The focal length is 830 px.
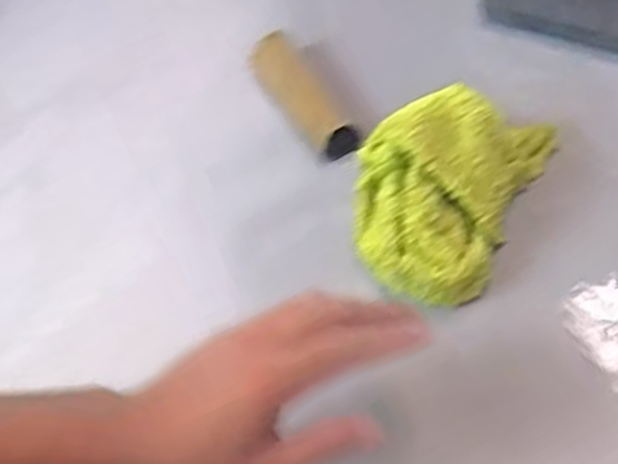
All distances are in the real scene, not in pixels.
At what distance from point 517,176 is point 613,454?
0.185m

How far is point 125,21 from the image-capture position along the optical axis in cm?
86.3

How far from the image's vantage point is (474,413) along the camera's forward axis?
0.505 m

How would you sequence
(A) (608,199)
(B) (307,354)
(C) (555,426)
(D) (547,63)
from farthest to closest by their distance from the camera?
1. (D) (547,63)
2. (A) (608,199)
3. (C) (555,426)
4. (B) (307,354)

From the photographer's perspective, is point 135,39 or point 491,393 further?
point 135,39

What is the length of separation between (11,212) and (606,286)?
499mm

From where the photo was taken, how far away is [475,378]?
1.680ft

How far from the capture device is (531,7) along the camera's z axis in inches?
25.63

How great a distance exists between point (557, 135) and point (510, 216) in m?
0.072

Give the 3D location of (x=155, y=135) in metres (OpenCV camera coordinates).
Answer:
(-0.131, -0.082, 0.708)

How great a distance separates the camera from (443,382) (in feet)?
1.694

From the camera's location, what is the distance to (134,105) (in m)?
0.760

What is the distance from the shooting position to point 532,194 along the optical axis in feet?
1.865

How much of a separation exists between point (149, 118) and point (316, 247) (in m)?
0.221

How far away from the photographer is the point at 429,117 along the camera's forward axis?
53.4 centimetres

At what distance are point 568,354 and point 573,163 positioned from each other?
14.8 centimetres

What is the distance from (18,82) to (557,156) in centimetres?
57.2

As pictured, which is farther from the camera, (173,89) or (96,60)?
(96,60)

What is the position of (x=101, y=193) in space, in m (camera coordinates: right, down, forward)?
(-0.170, -0.032, 0.684)

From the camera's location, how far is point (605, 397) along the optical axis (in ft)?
1.583

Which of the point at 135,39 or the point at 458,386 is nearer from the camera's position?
the point at 458,386

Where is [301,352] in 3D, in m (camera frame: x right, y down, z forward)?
(-0.004, 0.060, 0.412)

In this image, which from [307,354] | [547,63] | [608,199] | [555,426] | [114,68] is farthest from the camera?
[114,68]
